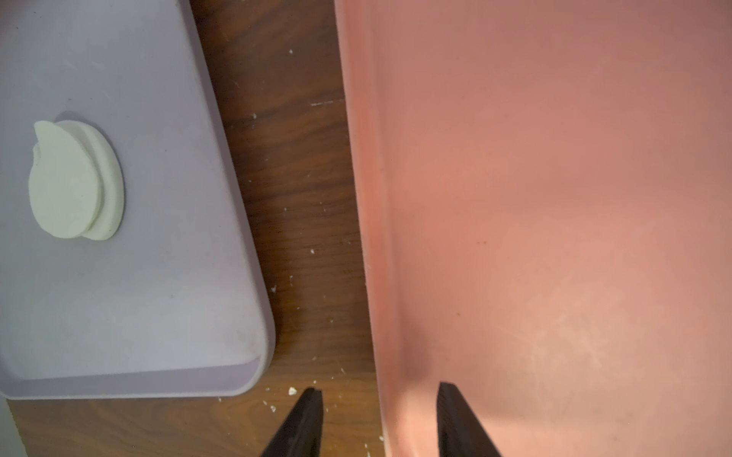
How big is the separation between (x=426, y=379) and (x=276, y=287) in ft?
0.265

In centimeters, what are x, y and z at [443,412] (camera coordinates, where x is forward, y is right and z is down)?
(8.2, 2.5, 5.3)

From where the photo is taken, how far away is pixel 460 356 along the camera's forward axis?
107 millimetres

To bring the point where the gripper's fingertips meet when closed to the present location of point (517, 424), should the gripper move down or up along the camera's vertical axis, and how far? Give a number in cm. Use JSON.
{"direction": "down", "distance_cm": 2.2}

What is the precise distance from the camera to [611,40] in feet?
0.258

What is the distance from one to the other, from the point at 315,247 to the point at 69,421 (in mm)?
269

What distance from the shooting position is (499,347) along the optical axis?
10.2 centimetres

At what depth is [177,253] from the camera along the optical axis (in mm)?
143

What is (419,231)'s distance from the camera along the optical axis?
0.340 feet

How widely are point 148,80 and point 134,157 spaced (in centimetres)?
3.9

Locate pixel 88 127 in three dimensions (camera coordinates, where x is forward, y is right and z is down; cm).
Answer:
(14.1, -15.3, -5.6)

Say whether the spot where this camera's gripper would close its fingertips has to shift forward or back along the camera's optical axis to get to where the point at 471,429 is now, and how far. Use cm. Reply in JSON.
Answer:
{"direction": "back", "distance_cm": 2.7}

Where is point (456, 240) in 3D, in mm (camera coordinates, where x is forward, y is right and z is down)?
(100, 35, 2)

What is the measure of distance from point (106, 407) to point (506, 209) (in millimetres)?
291

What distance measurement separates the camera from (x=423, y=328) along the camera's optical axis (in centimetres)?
10.9

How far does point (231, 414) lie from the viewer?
15.2cm

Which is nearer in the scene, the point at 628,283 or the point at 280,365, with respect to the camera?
the point at 628,283

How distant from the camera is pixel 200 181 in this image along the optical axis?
0.131m

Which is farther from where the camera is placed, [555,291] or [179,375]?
[179,375]

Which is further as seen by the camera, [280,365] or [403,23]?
[280,365]

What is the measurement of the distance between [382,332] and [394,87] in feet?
0.308

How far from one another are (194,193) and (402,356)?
12.8 cm

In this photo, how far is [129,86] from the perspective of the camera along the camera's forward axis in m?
0.134

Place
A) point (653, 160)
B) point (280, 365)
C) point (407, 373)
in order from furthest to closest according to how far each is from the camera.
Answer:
point (280, 365), point (407, 373), point (653, 160)

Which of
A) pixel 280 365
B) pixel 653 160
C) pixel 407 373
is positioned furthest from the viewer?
pixel 280 365

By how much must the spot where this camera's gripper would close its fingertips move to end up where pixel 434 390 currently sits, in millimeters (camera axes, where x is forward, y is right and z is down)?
(17, 30, 13)

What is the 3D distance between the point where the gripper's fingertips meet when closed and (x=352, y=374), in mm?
32
